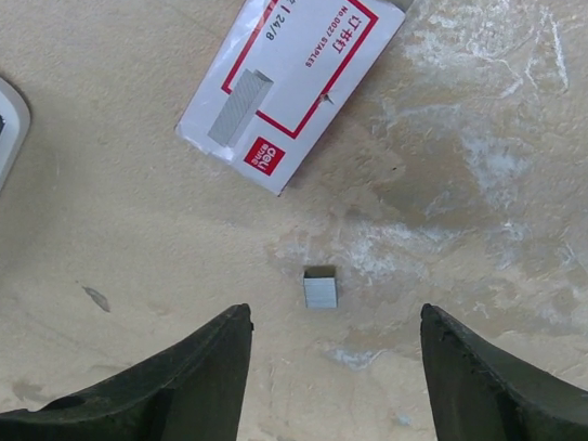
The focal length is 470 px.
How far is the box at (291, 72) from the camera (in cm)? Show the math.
Actual size ≈ 3.8 cm
Edge pixels: (229, 31), (341, 106)
Apparent size = √((341 − 229)² + (106 − 31)²) = 135 px
Depth = focal length × actual size ÷ apparent size = 470 × 3.8 ÷ 135 = 13.2 cm
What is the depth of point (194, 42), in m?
0.146
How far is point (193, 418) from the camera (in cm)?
9.0
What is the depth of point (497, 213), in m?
0.171
